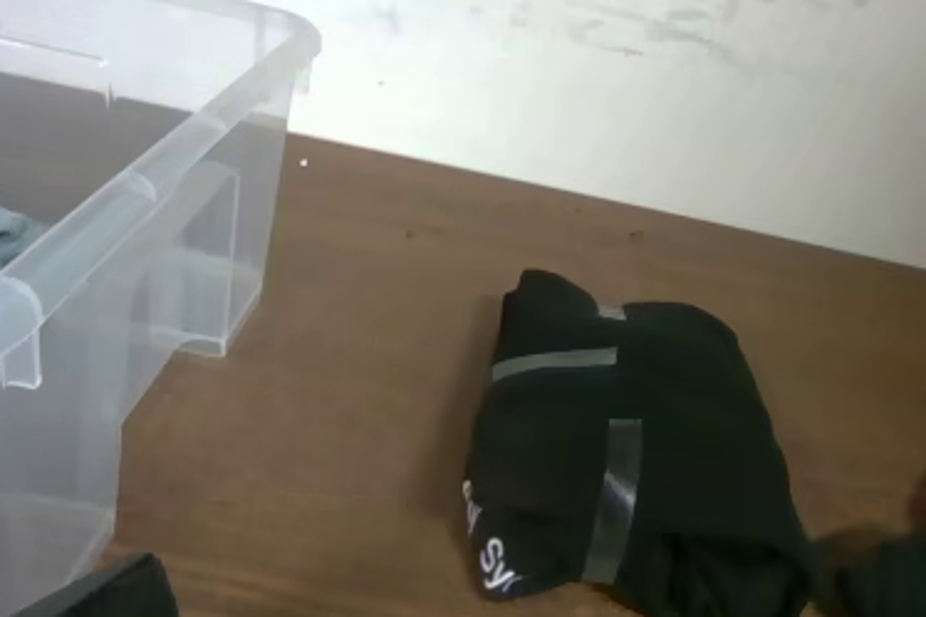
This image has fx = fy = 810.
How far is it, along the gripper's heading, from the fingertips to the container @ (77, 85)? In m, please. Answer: 0.319 m
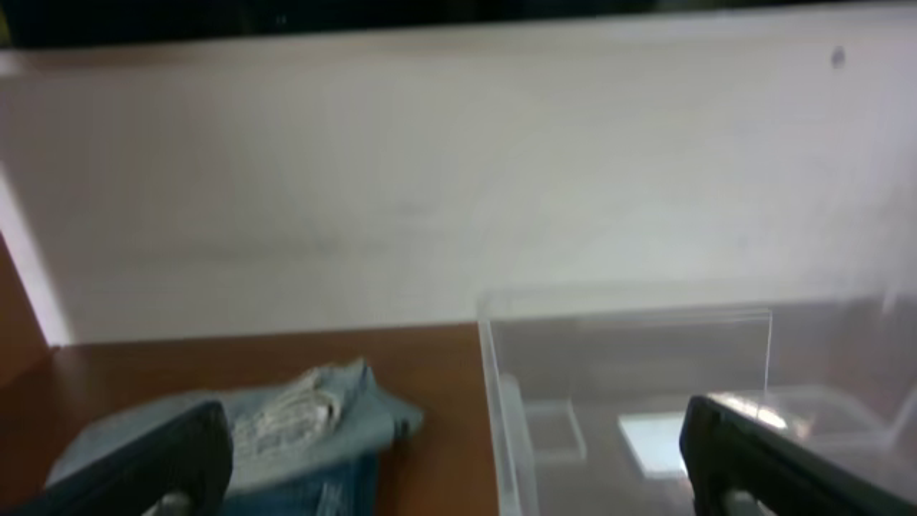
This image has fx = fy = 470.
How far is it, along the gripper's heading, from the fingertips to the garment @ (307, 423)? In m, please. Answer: 0.181 m
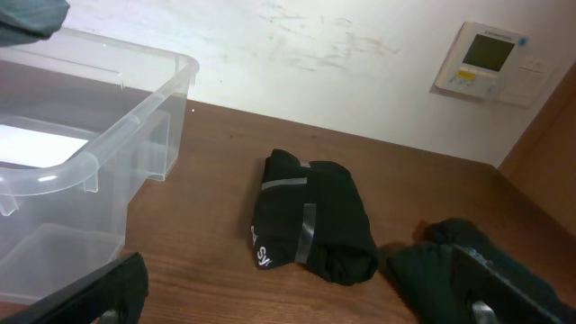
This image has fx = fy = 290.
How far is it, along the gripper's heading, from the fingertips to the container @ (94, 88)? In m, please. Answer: 0.323 m
